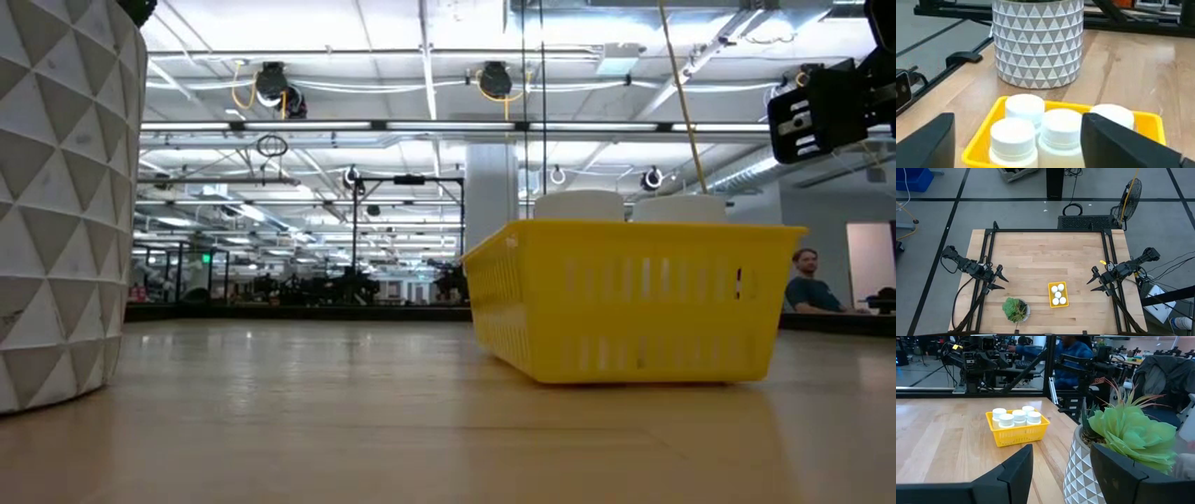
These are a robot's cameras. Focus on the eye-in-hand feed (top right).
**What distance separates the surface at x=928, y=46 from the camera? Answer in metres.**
2.719 metres

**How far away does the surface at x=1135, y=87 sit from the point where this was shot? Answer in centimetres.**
51.9 centimetres

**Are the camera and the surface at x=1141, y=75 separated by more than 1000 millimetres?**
no

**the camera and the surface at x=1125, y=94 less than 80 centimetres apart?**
yes

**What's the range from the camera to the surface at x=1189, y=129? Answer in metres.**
0.428 metres

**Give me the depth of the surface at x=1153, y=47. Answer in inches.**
26.2 inches

